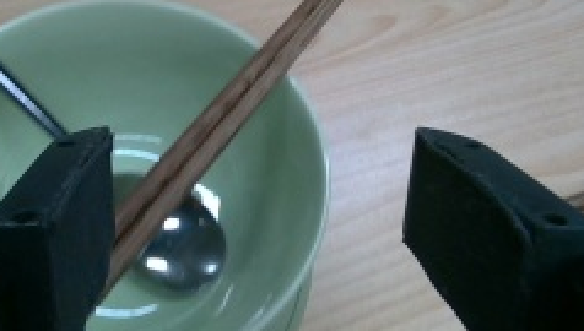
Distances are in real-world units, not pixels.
(1) What is the Euclidean distance between pixel (266,6) and pixel (467,118)?
Solution: 4.7 inches.
(2) Report the depth value at pixel (153,324).
Solution: 7.1 inches.
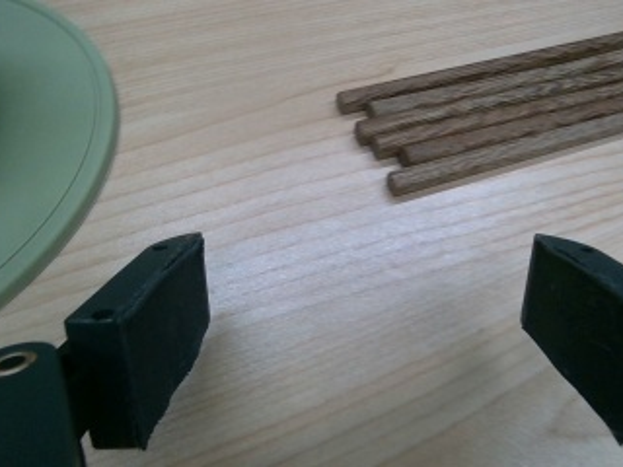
(3) What is the Euclidean distance between pixel (499,397) and pixel (540,137)?
Solution: 3.5 inches.
(4) Report the depth value at pixel (509,395).
Solution: 4.1 inches.
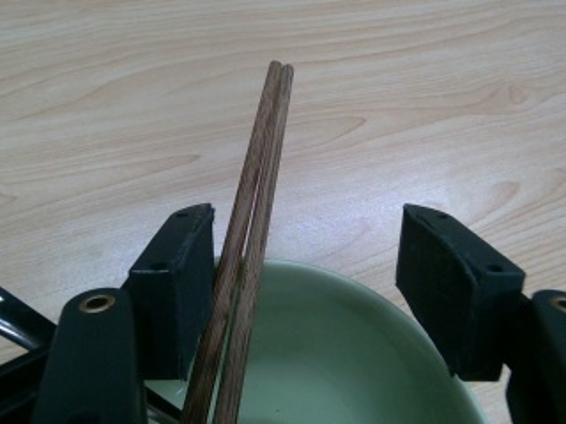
(5) What is the Euclidean distance between pixel (563,228) and pixel (416,22)?
Solution: 6.4 inches.
(6) Report the depth value at pixel (126,129).
Solution: 8.1 inches.
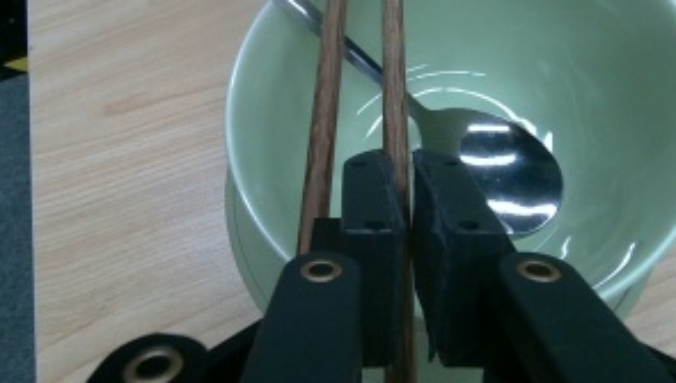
(7) What is the Euclidean distance between pixel (42,301) and pixel (505,262)?
Solution: 7.6 inches.
(8) Report the depth value at pixel (67,92).
Solution: 9.3 inches.
